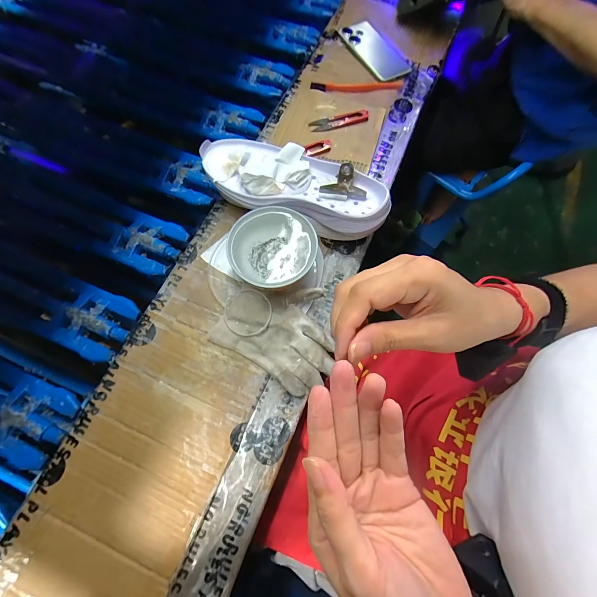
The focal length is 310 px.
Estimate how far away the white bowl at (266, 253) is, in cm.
40.7
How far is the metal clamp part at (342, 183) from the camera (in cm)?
39.9
